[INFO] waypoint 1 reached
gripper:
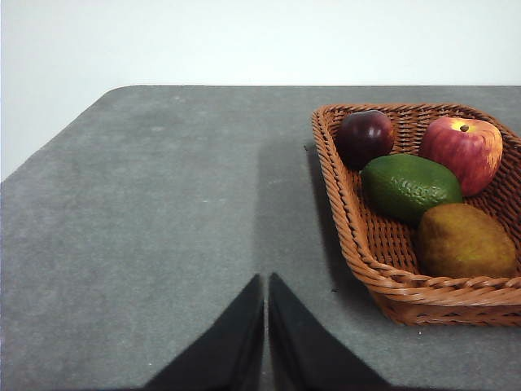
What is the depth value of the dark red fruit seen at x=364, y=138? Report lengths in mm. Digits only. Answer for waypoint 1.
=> 374
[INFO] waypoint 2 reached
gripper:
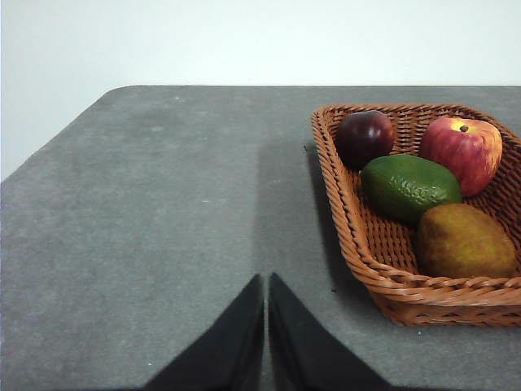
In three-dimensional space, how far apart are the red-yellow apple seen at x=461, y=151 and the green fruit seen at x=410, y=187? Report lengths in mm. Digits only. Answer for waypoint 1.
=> 69
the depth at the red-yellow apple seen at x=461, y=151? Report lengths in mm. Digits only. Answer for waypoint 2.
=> 325
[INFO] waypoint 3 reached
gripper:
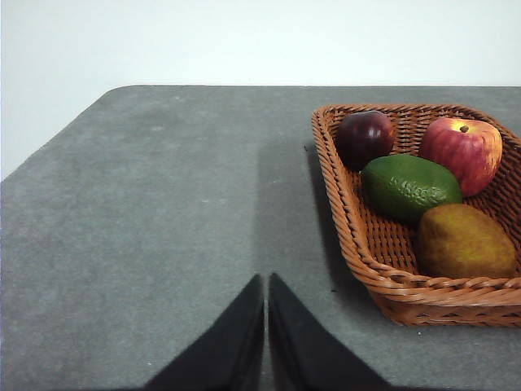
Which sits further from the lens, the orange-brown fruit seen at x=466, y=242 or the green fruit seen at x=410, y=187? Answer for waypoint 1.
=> green fruit
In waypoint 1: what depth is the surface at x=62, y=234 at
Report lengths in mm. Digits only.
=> 328
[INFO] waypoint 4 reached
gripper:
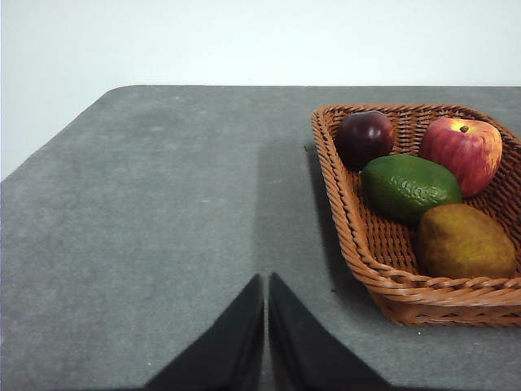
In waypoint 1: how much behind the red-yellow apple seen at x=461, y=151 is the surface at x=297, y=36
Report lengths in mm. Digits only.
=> 334
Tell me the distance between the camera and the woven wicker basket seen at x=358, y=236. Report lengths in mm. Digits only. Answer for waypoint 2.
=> 229
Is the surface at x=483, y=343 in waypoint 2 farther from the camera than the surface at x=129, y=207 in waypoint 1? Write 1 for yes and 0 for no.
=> 0
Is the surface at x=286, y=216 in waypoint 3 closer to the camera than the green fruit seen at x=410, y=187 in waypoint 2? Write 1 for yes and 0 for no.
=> 0
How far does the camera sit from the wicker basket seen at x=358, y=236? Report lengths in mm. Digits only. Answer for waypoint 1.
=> 229
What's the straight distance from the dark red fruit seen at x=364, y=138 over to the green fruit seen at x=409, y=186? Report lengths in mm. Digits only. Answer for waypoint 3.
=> 92
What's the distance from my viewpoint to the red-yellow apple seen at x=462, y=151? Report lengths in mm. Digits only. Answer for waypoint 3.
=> 325
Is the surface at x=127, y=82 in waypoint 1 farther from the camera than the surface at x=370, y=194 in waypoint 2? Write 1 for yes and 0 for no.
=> 1
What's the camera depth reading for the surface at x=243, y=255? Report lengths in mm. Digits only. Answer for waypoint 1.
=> 307
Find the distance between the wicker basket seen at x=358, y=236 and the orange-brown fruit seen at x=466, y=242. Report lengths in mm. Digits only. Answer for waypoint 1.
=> 72
